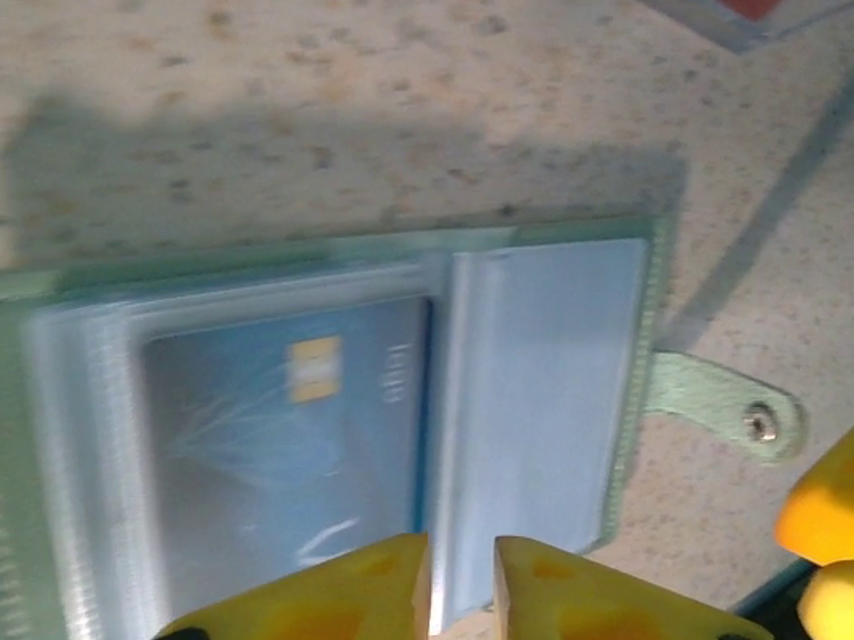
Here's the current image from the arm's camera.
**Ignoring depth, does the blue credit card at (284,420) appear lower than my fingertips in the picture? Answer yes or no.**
No.

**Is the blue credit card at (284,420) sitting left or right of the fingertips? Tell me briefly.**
Left, that's it.

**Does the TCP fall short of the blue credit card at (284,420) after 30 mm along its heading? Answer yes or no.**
no

